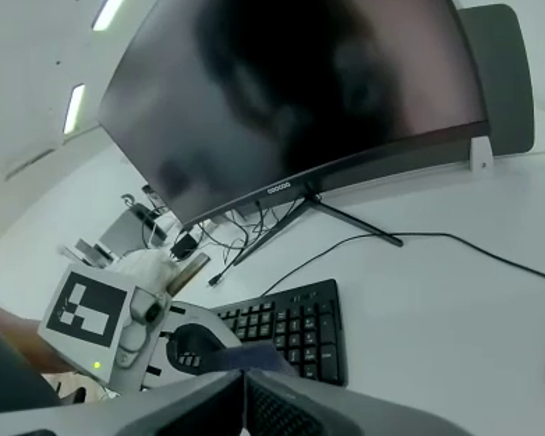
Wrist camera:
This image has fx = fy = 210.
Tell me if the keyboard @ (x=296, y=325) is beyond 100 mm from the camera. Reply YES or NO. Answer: YES
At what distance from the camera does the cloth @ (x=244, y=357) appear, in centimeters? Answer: 14.3 cm
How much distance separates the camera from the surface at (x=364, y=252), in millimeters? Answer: 299 mm
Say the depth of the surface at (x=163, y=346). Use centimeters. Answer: 15.0 cm
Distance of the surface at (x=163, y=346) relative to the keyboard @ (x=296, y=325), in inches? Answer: 6.0 in
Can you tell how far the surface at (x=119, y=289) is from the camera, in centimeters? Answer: 14.0 cm
